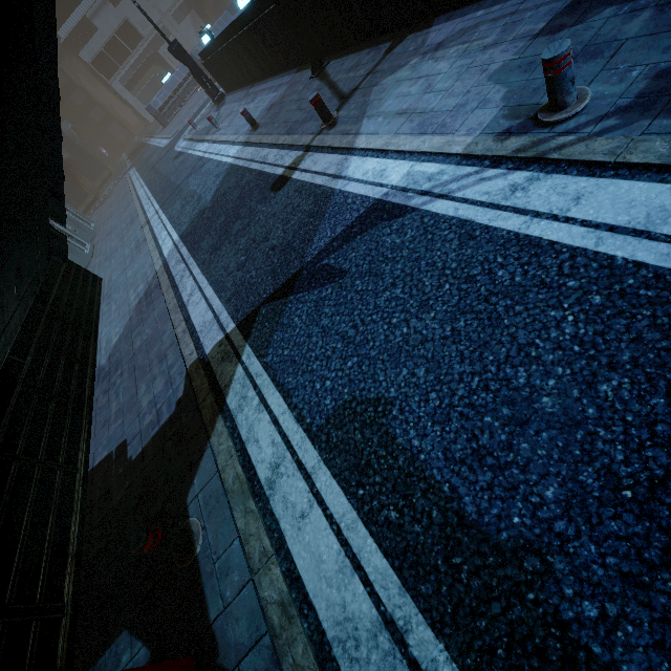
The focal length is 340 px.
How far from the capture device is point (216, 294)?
6.38 meters

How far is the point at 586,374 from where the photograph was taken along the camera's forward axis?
87.7 inches

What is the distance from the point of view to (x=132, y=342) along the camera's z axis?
25.3ft

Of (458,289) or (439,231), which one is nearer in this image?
(458,289)

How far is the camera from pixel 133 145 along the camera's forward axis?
1994 inches

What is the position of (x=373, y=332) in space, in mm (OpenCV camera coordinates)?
(403, -28, 3529)

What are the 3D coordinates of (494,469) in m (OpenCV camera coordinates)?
(1.08, 0.91, 2.28)

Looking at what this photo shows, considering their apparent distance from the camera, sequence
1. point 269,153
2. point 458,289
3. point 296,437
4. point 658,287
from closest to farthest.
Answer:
point 658,287
point 458,289
point 296,437
point 269,153

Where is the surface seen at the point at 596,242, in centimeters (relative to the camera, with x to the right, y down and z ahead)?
(203, -72, 261)

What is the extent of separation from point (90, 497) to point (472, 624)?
5837 millimetres

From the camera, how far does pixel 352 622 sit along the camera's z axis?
234 centimetres

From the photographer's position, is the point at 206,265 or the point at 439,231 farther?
the point at 206,265

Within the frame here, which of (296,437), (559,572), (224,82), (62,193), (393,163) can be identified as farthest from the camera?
(224,82)

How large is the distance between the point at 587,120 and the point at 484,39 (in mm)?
3044

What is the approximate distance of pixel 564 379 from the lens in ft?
7.52

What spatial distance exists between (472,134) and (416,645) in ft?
16.4

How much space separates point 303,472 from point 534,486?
1.93 metres

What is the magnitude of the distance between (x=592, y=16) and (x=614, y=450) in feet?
16.3

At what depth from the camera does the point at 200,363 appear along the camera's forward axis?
17.7 feet

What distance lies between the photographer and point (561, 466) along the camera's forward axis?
207cm

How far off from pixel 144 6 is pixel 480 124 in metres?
64.6

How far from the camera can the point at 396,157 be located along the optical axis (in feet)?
16.4

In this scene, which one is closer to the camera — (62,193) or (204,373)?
(62,193)
